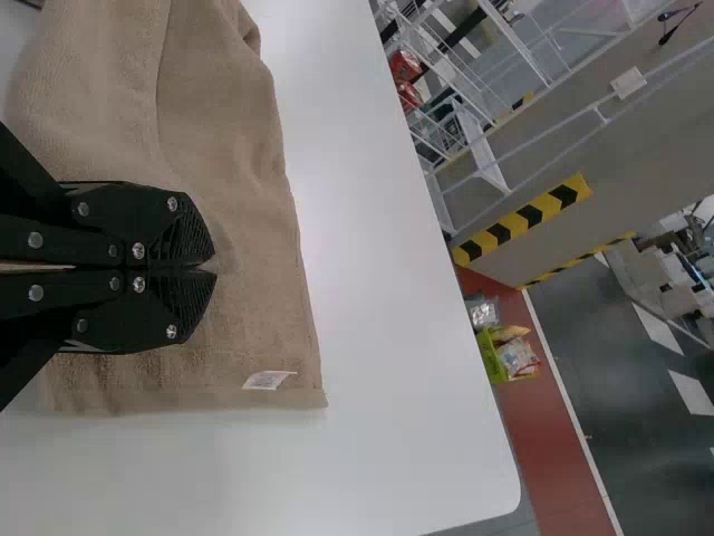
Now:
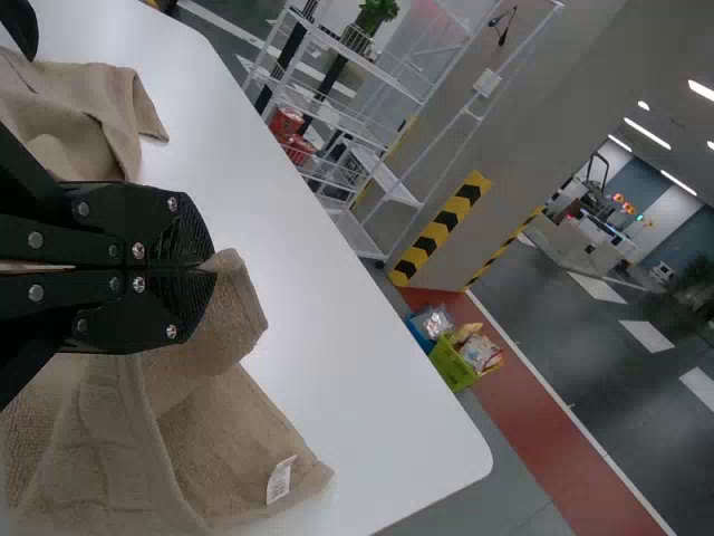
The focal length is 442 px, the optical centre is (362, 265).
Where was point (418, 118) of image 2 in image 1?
[538, 101]
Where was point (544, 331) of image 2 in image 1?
[587, 355]
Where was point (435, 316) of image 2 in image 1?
[485, 306]
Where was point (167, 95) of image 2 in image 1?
[306, 17]
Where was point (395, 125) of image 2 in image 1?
[511, 101]
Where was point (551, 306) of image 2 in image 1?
[603, 333]
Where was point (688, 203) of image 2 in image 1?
out of view
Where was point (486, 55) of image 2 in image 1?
[640, 51]
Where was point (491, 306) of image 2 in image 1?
[542, 313]
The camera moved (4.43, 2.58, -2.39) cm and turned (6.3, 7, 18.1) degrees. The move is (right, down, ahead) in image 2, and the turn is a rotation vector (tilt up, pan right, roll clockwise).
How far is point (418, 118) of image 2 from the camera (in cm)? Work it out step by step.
Match in image 1: (538, 101)
Lens distortion: small
Corrected for the turn = (538, 101) rotated by (-6.3, -7, -18.1) degrees = (426, 123)
Disparity in x = 426 - 418 = 8 px, too small to triangulate
Depth by eye ~ 262.4 cm
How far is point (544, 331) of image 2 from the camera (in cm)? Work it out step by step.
Match in image 1: (587, 355)
Lens distortion: small
Corrected for the turn = (587, 355) rotated by (-6.3, -7, -18.1) degrees = (550, 335)
Disparity in x = 550 - 544 = 6 px, too small to triangulate
Depth by eye ~ 366.5 cm
